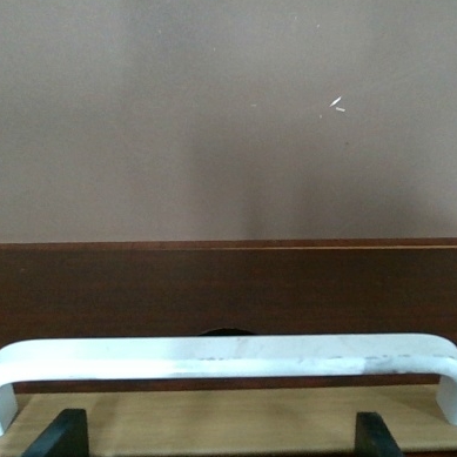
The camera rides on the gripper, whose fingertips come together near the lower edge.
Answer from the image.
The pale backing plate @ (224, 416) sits 0.7 cm from the gripper's fingertips.
